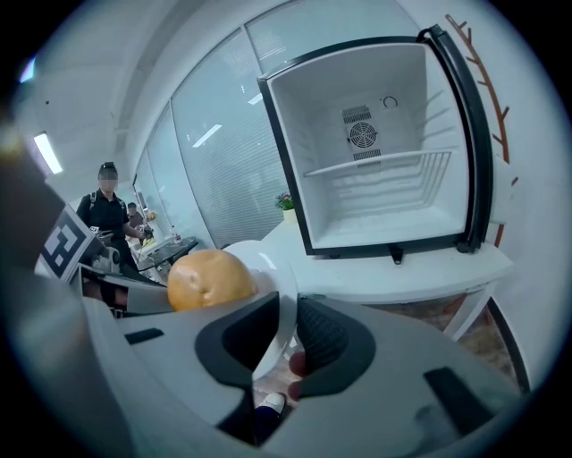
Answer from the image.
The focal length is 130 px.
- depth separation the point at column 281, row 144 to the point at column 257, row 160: 0.569 m
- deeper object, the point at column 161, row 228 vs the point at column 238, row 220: The point at column 161, row 228
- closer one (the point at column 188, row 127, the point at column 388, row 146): The point at column 388, row 146
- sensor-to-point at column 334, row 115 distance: 0.352 m
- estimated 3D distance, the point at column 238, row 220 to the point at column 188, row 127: 1.041 m
